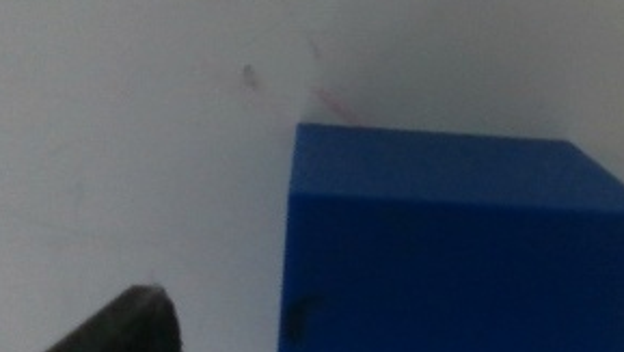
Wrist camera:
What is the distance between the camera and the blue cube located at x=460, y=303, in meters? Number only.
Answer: 0.127
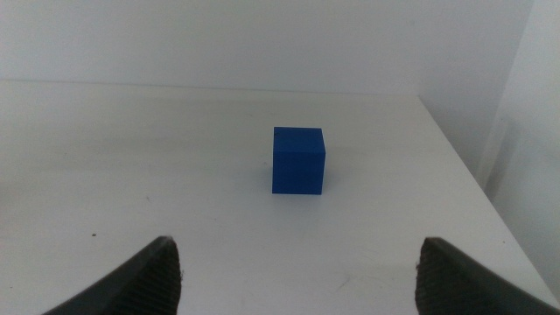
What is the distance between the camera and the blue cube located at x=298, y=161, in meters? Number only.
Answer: 0.380
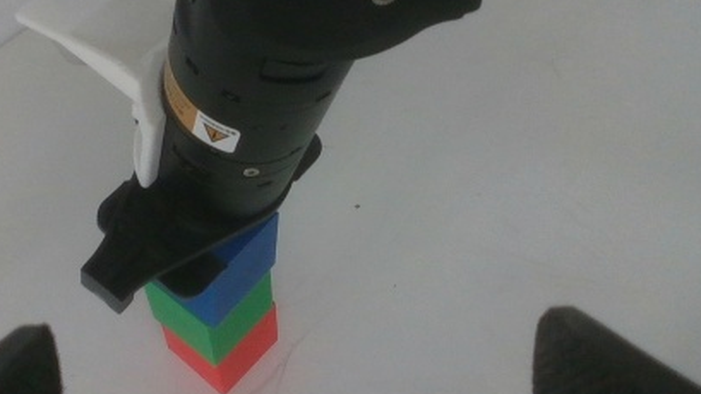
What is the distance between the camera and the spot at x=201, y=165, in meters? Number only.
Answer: 0.271
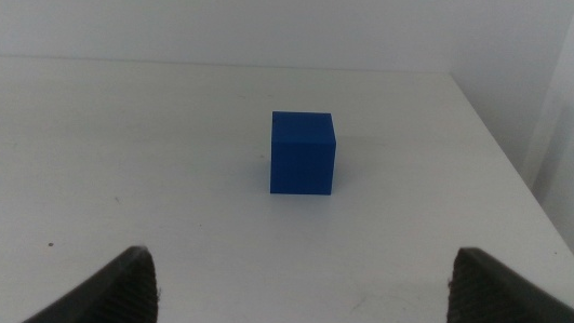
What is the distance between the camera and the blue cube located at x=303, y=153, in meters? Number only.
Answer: 0.381
